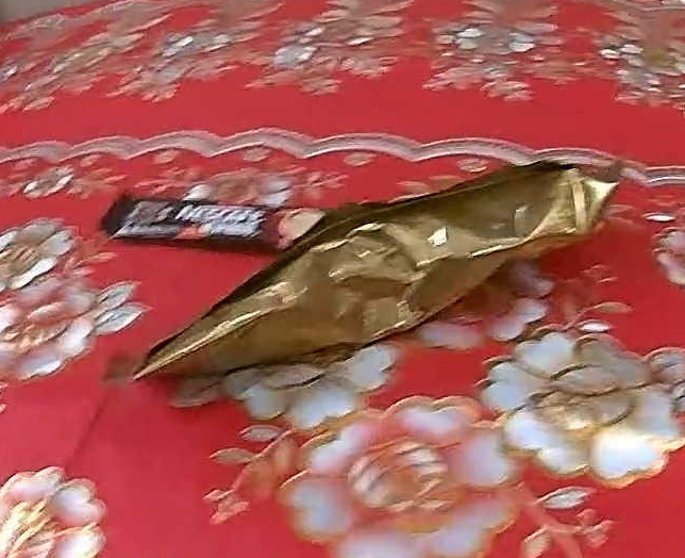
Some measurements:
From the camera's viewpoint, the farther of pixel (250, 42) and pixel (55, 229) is pixel (250, 42).
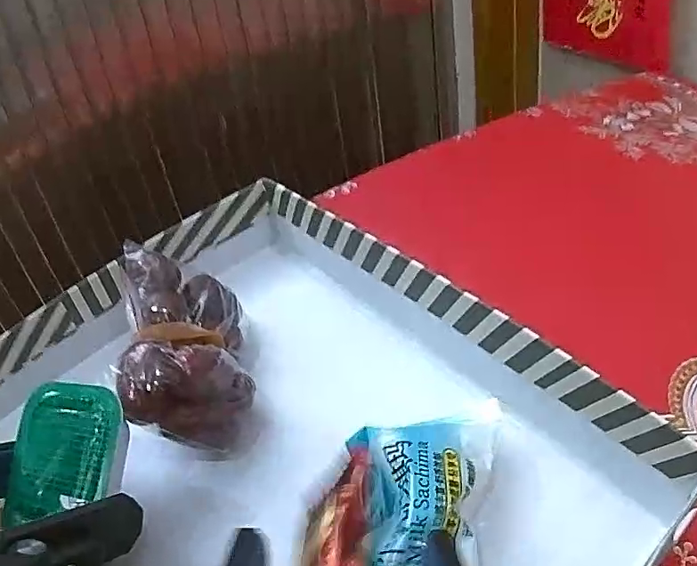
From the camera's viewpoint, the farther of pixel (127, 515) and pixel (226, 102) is pixel (226, 102).
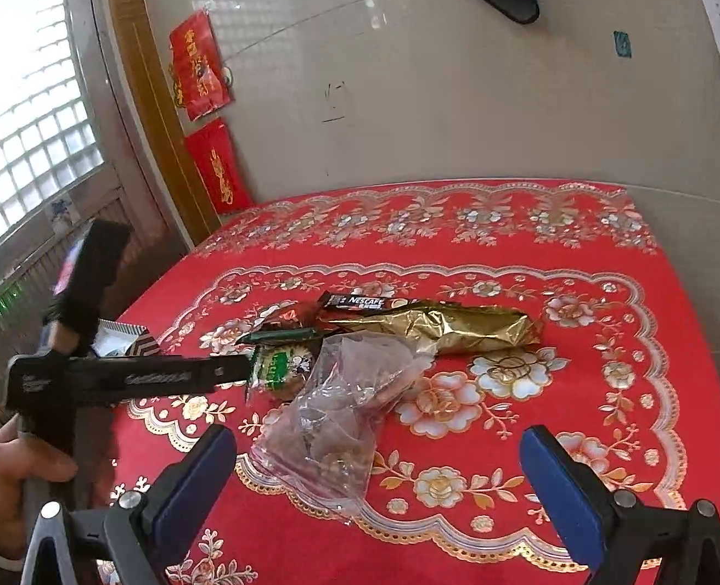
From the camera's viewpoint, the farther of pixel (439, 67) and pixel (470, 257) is pixel (439, 67).
